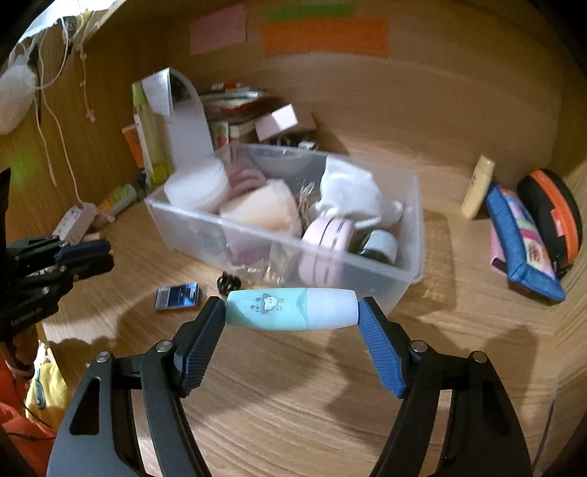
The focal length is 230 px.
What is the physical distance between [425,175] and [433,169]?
0.019 metres

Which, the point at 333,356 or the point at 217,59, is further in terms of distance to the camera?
the point at 217,59

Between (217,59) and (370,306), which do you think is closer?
(370,306)

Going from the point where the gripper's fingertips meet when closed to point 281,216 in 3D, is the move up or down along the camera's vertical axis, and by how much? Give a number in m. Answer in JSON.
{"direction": "up", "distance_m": 0.061}

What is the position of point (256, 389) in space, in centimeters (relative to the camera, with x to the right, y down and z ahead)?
(-2.5, 10.7, 14.1)

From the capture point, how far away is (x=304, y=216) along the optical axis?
225 mm

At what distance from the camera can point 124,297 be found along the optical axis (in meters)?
0.201

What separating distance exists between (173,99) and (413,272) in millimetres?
392

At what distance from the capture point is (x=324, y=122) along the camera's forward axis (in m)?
0.335

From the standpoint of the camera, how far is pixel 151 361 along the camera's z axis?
2.38 inches

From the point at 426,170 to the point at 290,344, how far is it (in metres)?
0.329

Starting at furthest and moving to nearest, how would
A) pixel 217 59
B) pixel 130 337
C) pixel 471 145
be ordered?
pixel 217 59, pixel 471 145, pixel 130 337

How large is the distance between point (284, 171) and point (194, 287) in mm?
194

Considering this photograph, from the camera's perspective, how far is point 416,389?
5.0 centimetres

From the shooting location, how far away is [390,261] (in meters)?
0.160

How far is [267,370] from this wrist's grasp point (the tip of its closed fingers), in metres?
0.066

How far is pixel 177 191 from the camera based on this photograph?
0.185 m

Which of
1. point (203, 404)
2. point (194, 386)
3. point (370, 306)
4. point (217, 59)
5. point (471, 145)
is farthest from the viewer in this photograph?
point (217, 59)

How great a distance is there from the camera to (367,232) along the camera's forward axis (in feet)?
0.707

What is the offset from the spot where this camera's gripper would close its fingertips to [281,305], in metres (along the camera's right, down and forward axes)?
(-0.005, -0.005, -0.017)

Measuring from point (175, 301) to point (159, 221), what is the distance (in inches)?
3.47

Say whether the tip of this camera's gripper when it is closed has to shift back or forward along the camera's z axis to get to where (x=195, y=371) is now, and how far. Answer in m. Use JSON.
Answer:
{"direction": "back", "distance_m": 0.059}

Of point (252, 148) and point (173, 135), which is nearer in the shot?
point (252, 148)

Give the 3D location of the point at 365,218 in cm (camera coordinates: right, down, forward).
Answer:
(7.4, -2.5, 21.0)

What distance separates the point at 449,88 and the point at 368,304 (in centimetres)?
33.2

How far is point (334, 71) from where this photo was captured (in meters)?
0.270

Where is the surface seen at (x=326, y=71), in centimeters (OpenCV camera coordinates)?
(5.7, -26.9, 27.5)
